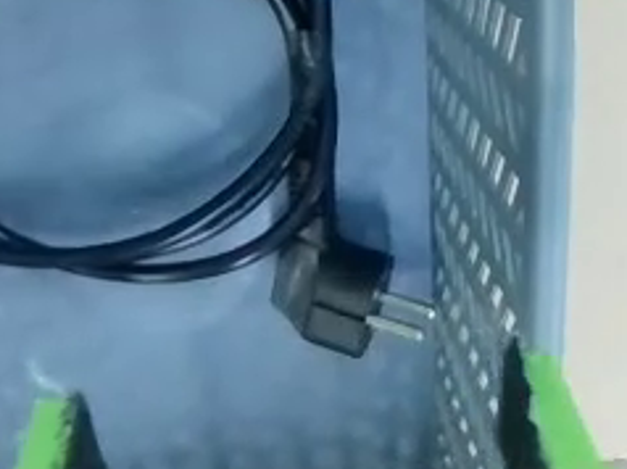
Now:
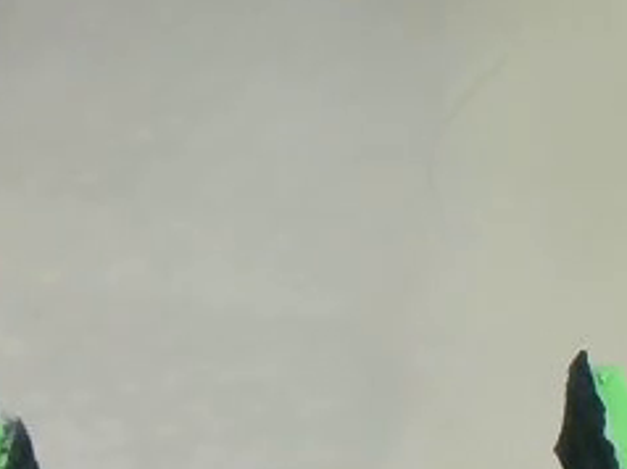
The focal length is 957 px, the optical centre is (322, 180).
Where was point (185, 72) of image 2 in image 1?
out of view
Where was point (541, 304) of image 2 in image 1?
out of view
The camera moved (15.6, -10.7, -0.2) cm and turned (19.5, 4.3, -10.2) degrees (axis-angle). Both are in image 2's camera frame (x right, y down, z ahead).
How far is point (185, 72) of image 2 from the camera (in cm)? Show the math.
In image 1: out of view, so can't triangulate
Estimated depth: about 30.0 cm
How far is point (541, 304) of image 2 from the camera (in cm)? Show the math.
In image 1: out of view, so can't triangulate
Estimated depth: about 31.5 cm
